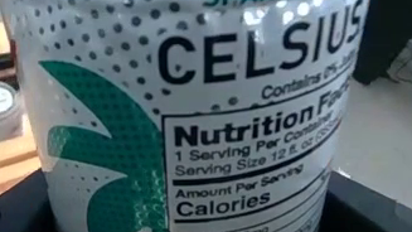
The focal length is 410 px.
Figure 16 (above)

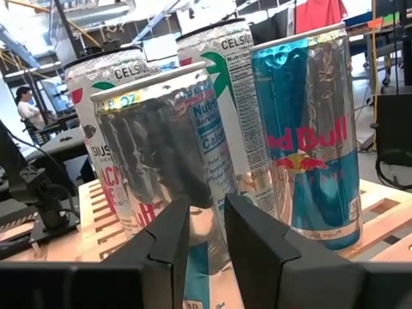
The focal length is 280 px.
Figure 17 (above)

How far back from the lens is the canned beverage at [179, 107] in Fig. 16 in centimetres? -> 5.0 cm.
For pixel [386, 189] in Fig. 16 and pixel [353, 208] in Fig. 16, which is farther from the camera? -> Pixel [386, 189] in Fig. 16.
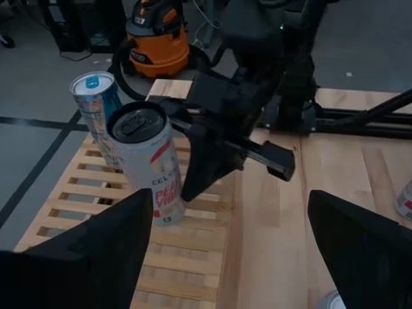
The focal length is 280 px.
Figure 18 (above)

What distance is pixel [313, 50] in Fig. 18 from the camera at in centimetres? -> 267.4 cm.
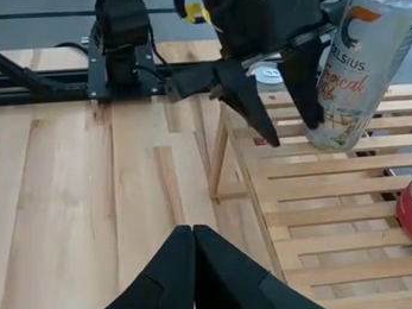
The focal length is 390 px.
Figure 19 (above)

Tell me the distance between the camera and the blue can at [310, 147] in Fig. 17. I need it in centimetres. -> 16.3 cm.
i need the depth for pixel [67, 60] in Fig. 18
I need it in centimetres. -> 286.4 cm.
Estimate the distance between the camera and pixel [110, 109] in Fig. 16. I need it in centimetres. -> 5.1 cm.
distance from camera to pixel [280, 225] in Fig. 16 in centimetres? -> 6.6 cm.
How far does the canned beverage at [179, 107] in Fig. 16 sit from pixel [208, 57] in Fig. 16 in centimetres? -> 0.7 cm.
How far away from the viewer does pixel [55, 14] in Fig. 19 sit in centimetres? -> 252.4 cm.
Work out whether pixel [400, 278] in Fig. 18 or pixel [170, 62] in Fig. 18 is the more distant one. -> Pixel [170, 62] in Fig. 18.
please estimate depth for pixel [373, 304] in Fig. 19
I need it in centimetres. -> 29.7 cm.
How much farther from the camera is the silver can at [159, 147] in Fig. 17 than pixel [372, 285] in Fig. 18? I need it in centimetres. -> 3.4 cm.
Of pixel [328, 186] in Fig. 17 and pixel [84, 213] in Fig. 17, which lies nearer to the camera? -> Pixel [328, 186] in Fig. 17.
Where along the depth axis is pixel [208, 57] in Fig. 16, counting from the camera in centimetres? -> 4.8 cm.
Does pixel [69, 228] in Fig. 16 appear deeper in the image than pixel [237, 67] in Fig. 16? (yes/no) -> Yes.
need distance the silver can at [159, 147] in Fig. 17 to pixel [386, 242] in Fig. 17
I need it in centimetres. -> 17.0 cm.
